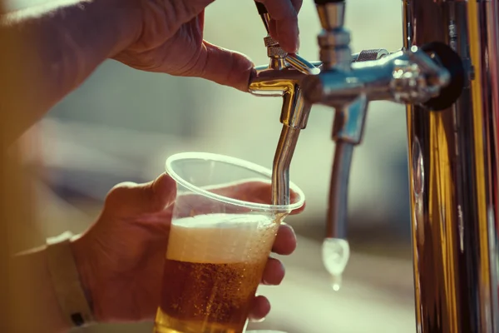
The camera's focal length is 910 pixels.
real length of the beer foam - 3 in
